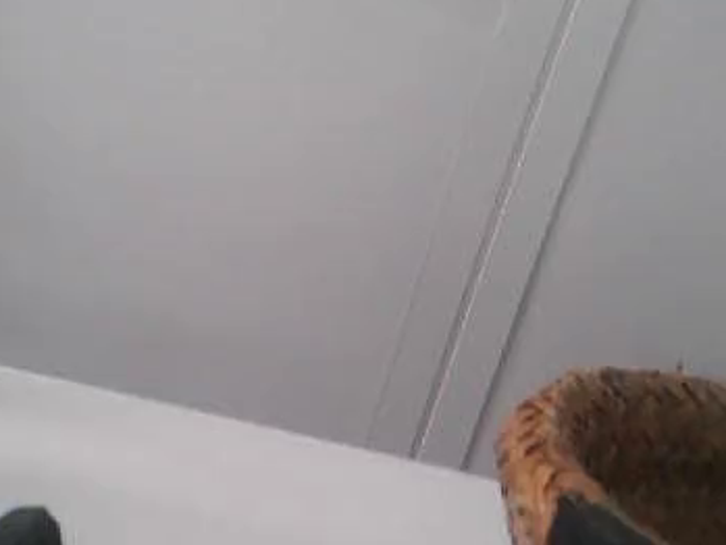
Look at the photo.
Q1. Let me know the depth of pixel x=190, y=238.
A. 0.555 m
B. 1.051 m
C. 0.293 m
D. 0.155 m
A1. B. 1.051 m

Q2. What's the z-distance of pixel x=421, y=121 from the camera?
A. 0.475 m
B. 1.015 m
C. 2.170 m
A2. B. 1.015 m

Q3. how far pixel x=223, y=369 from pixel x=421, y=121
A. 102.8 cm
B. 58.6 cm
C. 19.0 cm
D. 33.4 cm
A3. D. 33.4 cm

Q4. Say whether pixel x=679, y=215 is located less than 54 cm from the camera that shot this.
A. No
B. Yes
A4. A. No

